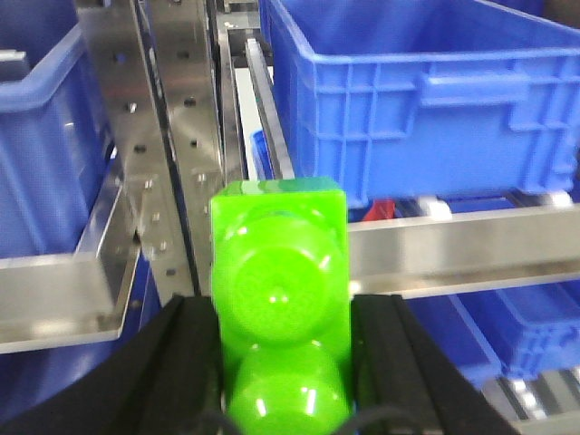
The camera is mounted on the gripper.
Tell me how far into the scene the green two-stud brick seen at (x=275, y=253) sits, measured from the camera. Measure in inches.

Approximately 3.8 in.

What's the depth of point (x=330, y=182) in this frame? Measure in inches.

About 4.5 in from the camera.

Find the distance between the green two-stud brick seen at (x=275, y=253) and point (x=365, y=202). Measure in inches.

Around 16.0 in, point to point.

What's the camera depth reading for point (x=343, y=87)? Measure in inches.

Around 16.4 in.

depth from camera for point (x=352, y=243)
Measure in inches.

I'd say 17.0 in.

